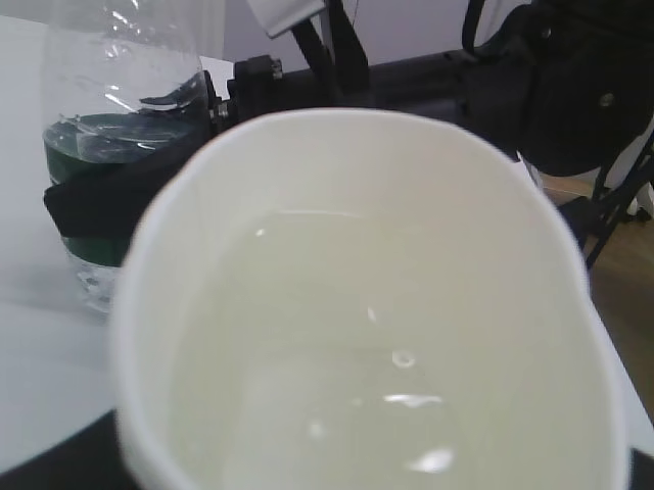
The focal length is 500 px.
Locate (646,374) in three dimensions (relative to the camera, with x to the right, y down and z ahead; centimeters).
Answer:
(85.8, 39.2, 136.2)

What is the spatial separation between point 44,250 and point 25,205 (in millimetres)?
42

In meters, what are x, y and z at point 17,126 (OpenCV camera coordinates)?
(-0.208, -0.069, 0.342)

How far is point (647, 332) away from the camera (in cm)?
150.3

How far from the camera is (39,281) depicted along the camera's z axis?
240 mm

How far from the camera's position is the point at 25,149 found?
322mm

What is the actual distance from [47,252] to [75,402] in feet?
0.303

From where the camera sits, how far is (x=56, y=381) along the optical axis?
20.1cm

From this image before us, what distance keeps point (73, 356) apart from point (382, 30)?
1624 millimetres

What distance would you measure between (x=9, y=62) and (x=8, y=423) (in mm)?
344

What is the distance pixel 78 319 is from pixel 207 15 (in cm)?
142.8

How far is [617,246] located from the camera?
6.146 ft

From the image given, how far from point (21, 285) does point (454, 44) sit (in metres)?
1.679

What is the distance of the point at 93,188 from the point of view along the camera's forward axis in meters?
0.187

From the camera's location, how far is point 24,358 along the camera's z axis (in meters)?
0.206

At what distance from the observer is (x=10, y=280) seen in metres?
0.237

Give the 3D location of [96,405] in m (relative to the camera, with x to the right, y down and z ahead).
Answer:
(-0.089, 0.069, 0.197)

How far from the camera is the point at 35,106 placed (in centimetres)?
36.8
